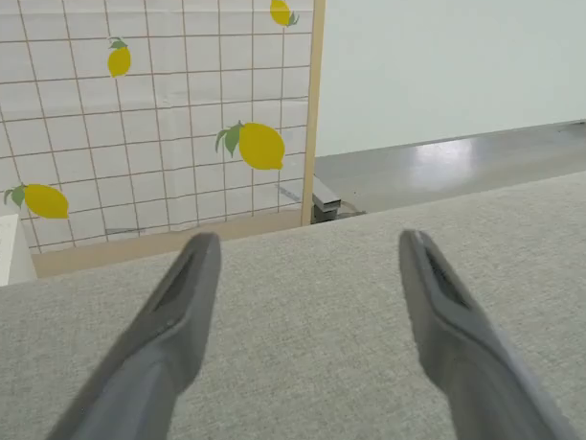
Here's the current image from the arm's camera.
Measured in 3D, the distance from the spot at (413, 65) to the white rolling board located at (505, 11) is 26.0 cm.
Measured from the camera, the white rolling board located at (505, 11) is 106.3 cm away.
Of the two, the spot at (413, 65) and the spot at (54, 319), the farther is the spot at (413, 65).
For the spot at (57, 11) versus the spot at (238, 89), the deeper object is the spot at (238, 89).
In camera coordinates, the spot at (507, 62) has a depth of 114.5 cm.
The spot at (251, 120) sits 74.9 cm from the camera.
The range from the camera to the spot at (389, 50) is 99.7 cm.
